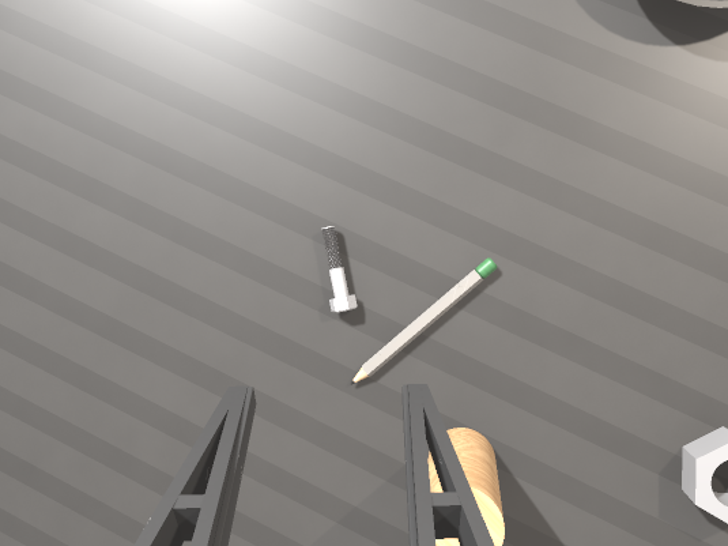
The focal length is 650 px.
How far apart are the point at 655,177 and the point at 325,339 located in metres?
0.190

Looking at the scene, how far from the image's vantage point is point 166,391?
37.2 cm

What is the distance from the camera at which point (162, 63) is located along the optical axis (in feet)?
1.195

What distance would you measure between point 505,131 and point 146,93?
0.656 feet

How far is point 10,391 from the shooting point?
15.26 inches

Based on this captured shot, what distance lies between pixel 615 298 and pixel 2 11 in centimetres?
37.9

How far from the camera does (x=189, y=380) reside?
369 mm

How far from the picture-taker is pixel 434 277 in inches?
13.59

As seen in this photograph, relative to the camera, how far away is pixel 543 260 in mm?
336

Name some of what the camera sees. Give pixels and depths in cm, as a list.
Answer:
- bolt (338, 275): 34.3 cm
- pencil (426, 319): 34.0 cm

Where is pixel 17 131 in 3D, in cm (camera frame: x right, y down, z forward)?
(-20.1, -8.2, 38.0)

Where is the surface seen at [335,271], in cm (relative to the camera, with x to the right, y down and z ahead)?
(-1.5, -0.1, 34.3)

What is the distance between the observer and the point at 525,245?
13.27 inches

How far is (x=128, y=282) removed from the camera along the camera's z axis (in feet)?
1.223

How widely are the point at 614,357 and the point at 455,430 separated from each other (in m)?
0.091
